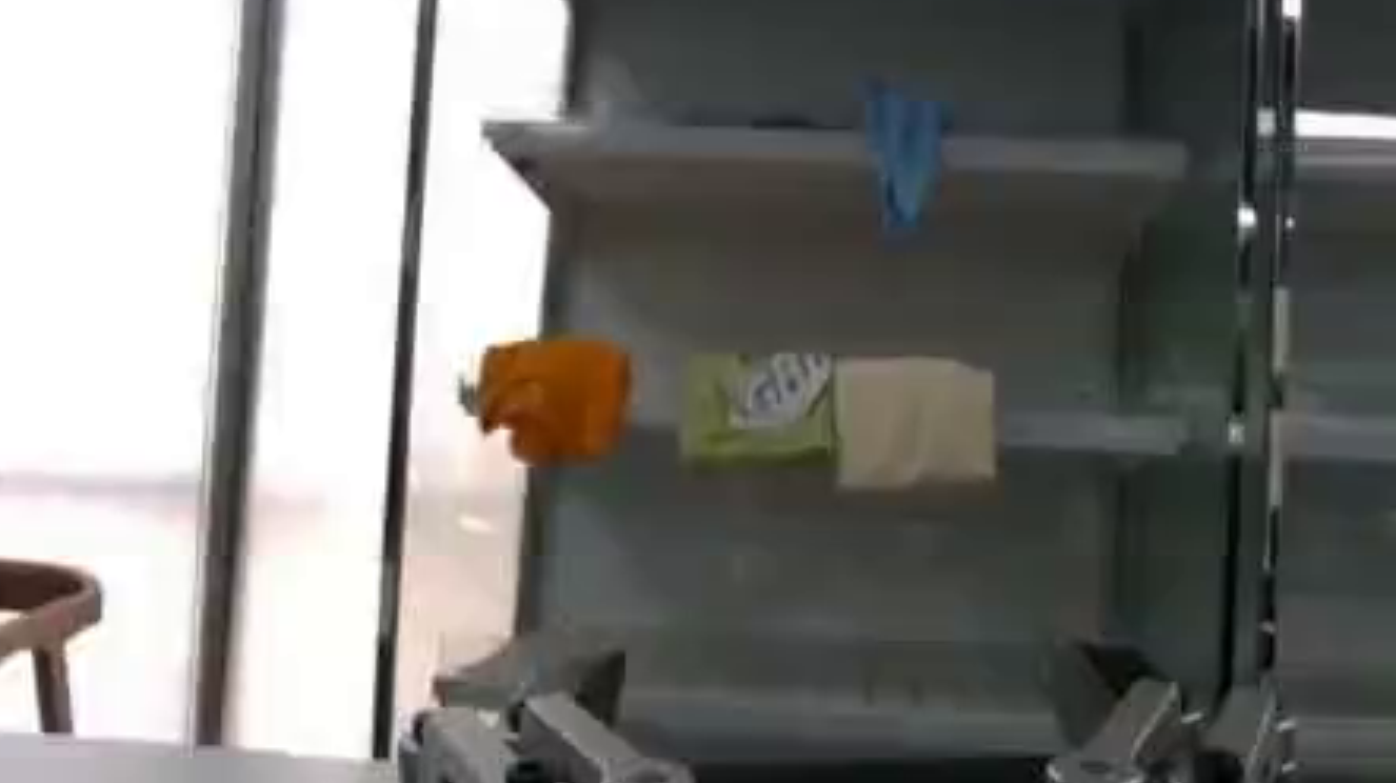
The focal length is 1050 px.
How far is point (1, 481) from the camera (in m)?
2.04
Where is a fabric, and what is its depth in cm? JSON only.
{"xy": [756, 399], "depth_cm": 127.2}
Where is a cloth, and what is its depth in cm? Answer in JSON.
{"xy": [917, 405], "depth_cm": 126.1}
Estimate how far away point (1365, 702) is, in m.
1.22
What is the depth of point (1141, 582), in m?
1.54
